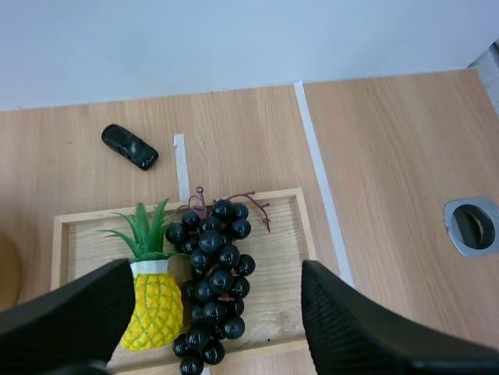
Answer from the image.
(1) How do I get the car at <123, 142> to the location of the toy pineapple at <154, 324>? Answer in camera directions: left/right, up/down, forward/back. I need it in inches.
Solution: Right 2.6 in, then down 6.5 in, then back 3.7 in.
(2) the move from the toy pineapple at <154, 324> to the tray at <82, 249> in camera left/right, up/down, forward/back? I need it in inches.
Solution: Left 3.8 in, then up 1.9 in, then forward 2.6 in.
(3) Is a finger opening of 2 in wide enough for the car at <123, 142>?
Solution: Yep.
